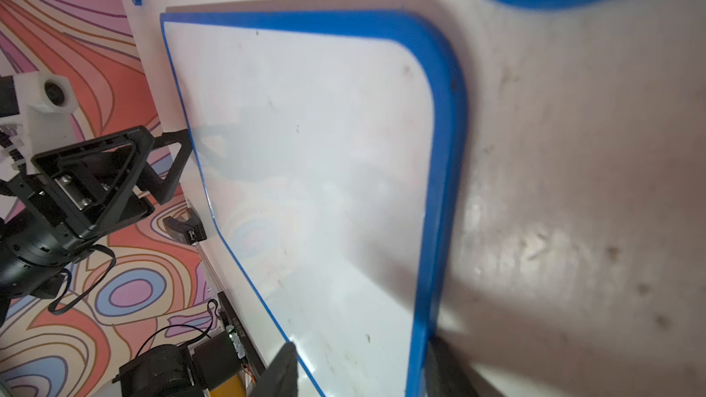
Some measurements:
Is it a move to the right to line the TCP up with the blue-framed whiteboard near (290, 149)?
nope
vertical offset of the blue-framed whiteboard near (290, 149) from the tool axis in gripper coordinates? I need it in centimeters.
up: 4.5 cm
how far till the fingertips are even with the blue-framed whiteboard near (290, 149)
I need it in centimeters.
5.7 cm
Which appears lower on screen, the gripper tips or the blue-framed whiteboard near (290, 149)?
the gripper tips
